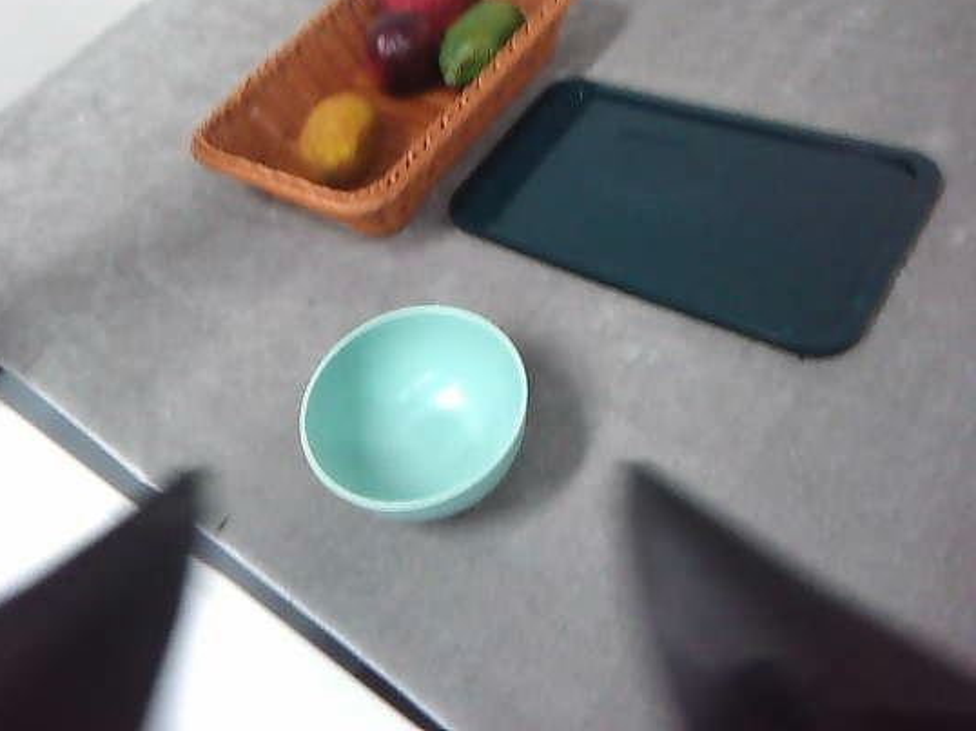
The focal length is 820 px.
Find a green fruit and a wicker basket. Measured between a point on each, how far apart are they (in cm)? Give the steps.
Green fruit: at (481, 31), depth ≈ 59.3 cm
Wicker basket: at (247, 140), depth ≈ 63.0 cm
Gap across the image ≈ 19.1 cm
Depth gap = 63.0 − 59.3 = 3.7 cm
Straight-line distance = √(gap across the image² + depth gap²) = √(19.1² + 3.7²) = 19.5 cm
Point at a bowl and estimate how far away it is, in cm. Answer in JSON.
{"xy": [414, 403], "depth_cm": 46.4}
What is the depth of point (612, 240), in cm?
51.3
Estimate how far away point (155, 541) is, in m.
0.102
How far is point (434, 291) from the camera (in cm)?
53.2
